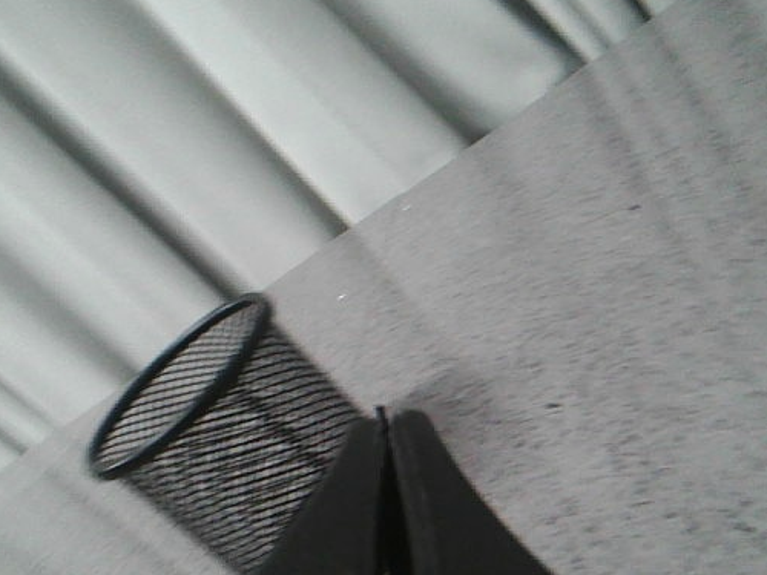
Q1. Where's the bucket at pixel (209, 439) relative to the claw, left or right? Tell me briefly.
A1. Horizontally, the bucket at pixel (209, 439) is offset from the gripper to the left.

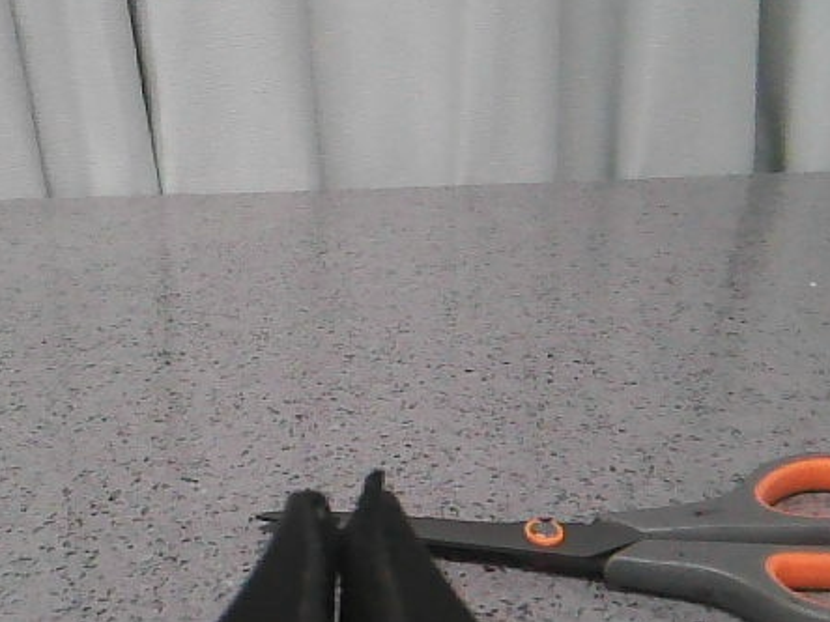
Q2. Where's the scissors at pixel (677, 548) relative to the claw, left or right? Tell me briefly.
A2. Horizontally, the scissors at pixel (677, 548) is offset from the gripper to the right.

